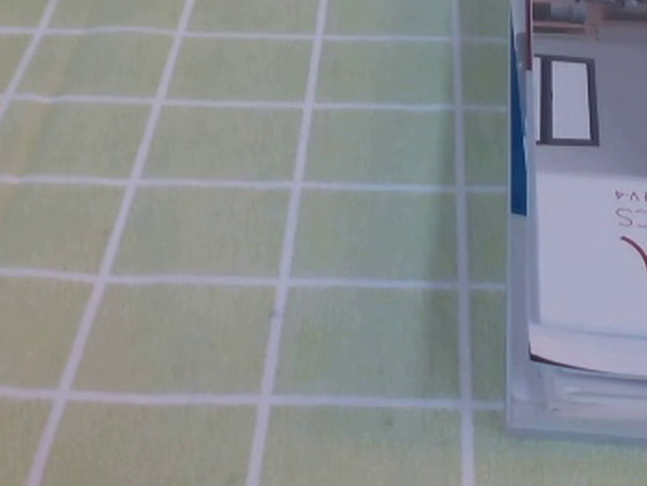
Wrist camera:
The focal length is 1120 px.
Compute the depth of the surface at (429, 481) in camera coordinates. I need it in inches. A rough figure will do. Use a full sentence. From where the picture was taken, the surface at (429, 481) is about 10 in away.
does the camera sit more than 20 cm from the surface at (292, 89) Yes.
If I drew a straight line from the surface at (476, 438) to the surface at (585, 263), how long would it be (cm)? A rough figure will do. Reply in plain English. Straight-line distance, the surface at (476, 438) to the surface at (585, 263): 5 cm.
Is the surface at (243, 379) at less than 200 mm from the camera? No.
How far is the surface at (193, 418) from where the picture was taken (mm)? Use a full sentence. The camera sees the surface at (193, 418) at a depth of 287 mm.
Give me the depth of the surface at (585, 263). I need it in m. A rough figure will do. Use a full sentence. The surface at (585, 263) has a depth from the camera of 0.28 m.
